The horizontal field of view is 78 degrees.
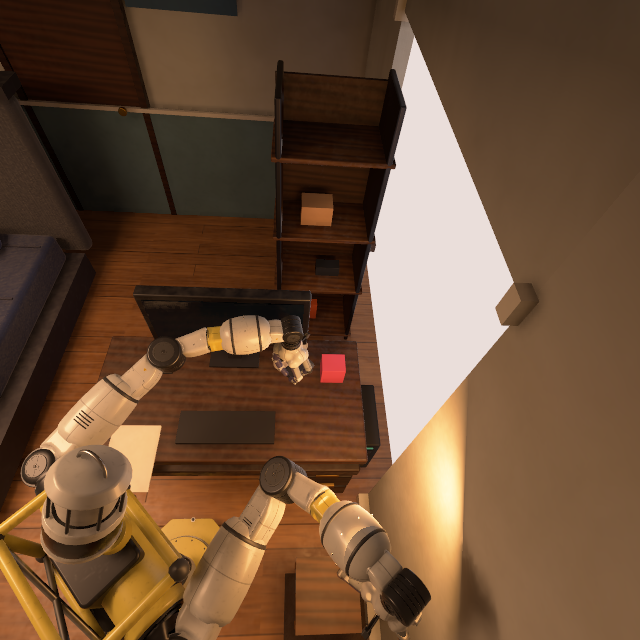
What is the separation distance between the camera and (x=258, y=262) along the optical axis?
3.572 m

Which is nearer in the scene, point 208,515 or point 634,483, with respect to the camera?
point 634,483

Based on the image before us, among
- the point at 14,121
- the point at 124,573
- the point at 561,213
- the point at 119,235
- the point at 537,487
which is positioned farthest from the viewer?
the point at 119,235

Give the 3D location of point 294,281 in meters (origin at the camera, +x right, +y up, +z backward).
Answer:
(-0.174, 0.262, -2.681)

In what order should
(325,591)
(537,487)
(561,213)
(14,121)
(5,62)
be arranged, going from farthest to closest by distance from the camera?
(5,62), (14,121), (325,591), (537,487), (561,213)

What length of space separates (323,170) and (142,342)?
140.5 centimetres

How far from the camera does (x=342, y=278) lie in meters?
2.732

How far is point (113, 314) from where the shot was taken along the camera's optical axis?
3.128 metres

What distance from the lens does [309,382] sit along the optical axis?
2.088 metres

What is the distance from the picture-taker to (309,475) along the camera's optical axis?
6.778ft

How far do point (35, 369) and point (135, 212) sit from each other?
6.147 ft

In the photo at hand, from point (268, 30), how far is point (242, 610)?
3.579 m

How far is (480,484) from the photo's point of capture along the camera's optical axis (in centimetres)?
104.2

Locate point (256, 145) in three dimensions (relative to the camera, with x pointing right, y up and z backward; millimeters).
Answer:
(-530, 1456, -3282)

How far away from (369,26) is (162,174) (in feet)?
6.662

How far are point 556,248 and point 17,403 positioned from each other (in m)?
2.874

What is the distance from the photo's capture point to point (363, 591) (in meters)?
1.042

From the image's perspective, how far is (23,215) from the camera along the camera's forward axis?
282.5cm

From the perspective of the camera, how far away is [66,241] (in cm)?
303.8

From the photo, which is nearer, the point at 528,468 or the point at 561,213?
the point at 561,213

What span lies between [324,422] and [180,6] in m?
2.729

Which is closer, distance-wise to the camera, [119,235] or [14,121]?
[14,121]

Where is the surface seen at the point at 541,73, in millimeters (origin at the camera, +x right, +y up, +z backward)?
(467, 520, -829)
